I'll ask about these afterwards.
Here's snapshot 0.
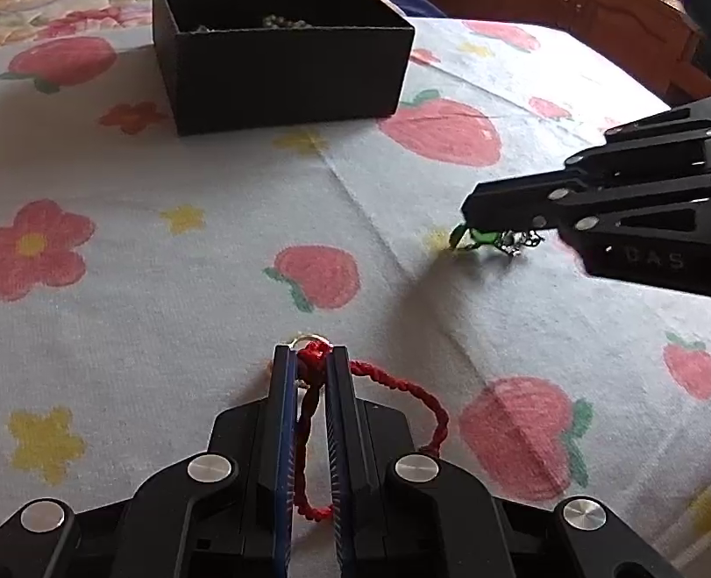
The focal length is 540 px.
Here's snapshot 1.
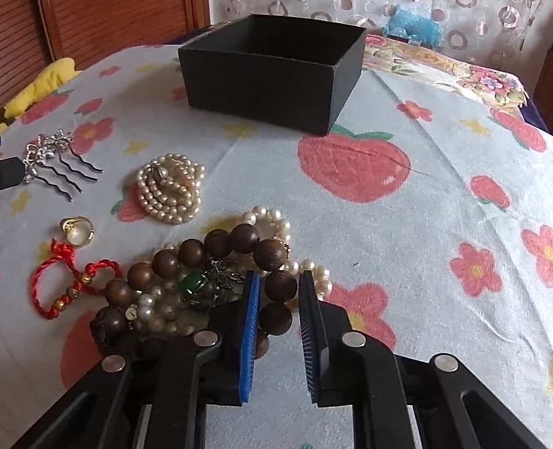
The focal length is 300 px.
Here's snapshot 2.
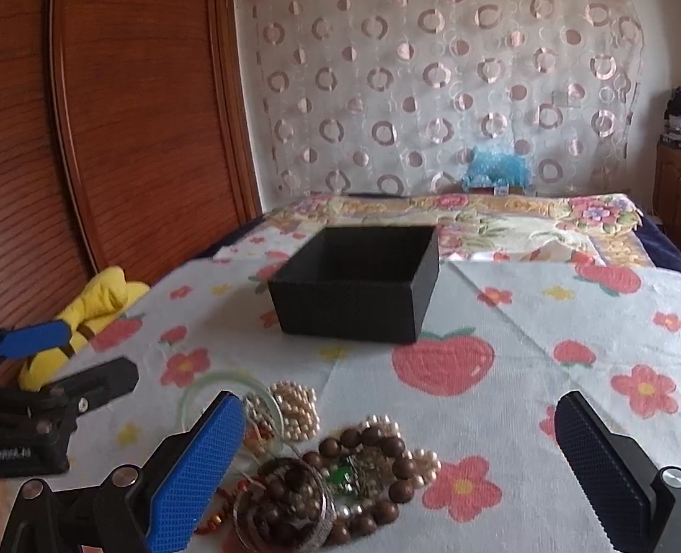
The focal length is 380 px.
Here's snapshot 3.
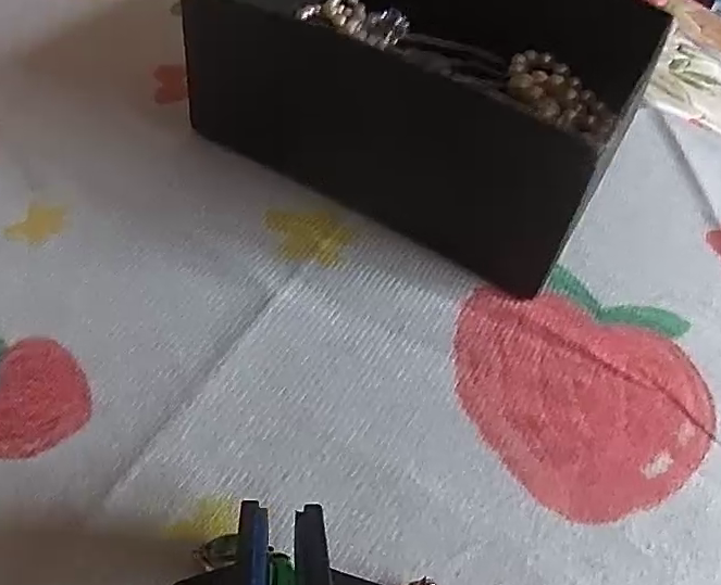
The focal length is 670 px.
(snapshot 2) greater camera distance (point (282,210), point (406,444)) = Point (282,210).
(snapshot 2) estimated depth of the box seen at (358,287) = 29.6 centimeters.
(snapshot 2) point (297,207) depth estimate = 154.5 centimeters.
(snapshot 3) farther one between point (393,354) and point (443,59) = Point (443,59).
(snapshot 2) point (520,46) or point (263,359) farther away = Point (520,46).
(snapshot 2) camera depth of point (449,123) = 197.2 centimeters.
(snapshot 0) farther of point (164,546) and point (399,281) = Point (399,281).
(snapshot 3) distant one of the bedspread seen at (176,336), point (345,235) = Point (345,235).
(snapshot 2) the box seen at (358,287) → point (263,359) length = 10.7 centimeters.
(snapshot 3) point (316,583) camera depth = 9.3 centimeters.
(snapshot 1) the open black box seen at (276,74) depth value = 18.7 centimeters.
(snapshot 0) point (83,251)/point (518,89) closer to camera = Point (83,251).
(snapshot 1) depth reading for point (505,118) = 24.9 centimeters.
